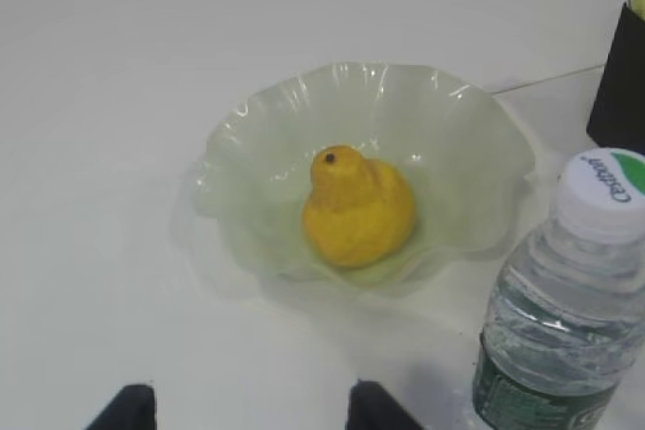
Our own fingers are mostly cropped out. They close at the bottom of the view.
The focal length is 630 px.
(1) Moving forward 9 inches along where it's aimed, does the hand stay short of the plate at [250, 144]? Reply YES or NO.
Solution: YES
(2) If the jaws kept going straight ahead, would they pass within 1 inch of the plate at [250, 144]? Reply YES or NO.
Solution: YES
